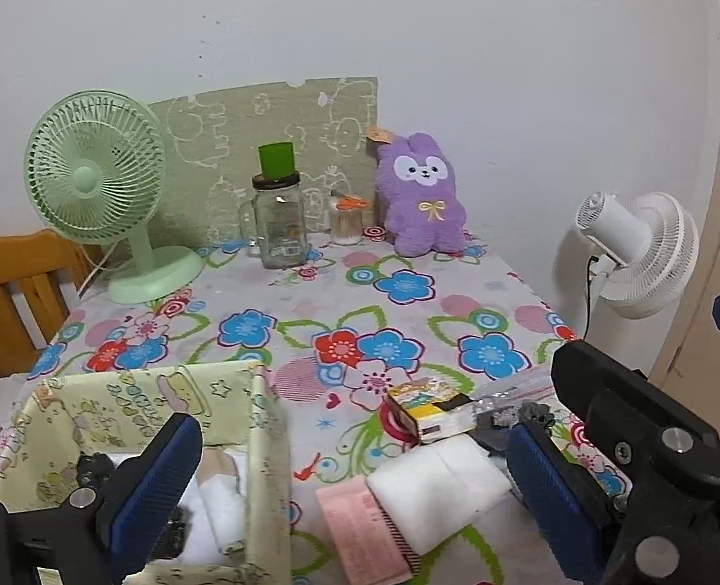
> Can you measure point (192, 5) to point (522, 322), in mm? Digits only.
711
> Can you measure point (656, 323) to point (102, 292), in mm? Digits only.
1587
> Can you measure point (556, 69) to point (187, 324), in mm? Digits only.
829
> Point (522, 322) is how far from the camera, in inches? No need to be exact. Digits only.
18
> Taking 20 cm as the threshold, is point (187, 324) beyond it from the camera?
yes
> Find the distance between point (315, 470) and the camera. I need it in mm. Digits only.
286
